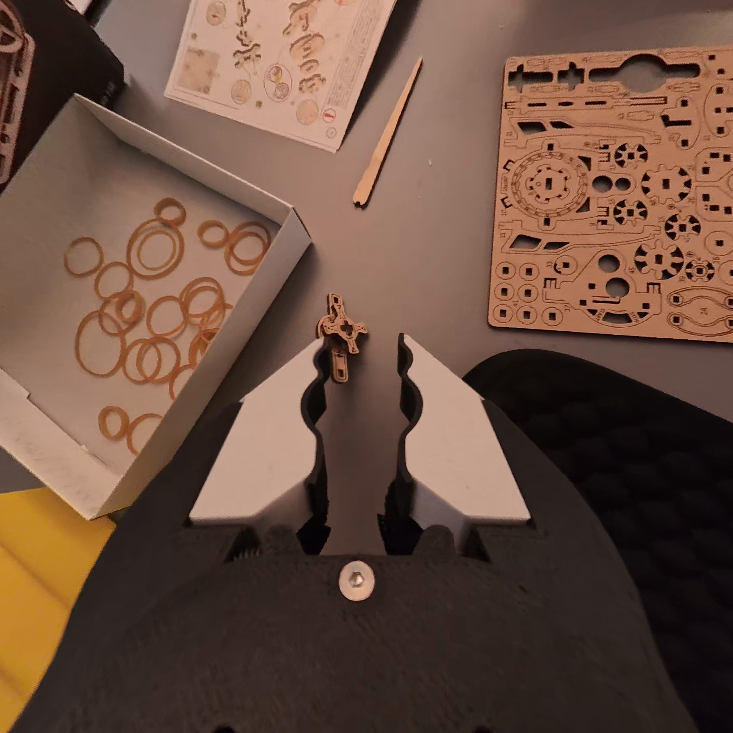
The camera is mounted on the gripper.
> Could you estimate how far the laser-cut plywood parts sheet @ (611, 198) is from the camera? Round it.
7 in
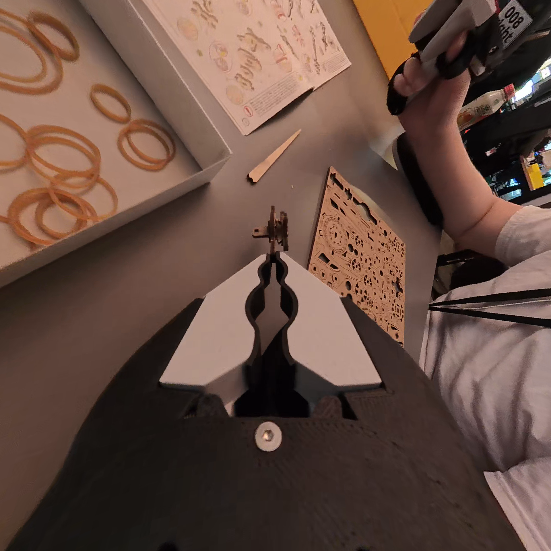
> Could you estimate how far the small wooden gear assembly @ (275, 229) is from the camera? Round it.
6 in
